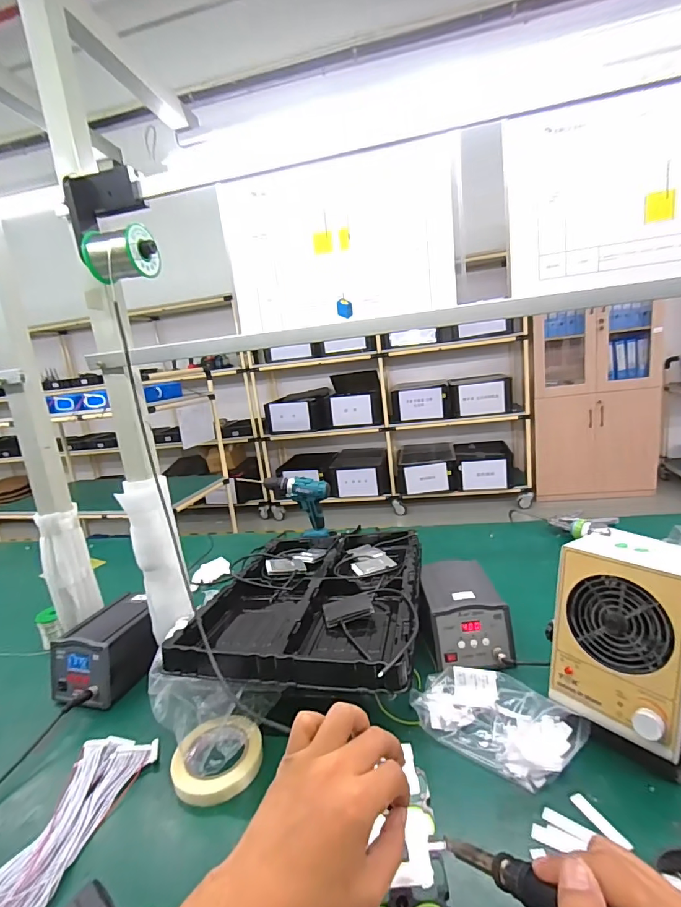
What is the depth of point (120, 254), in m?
0.585
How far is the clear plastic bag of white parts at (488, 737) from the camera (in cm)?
59.1
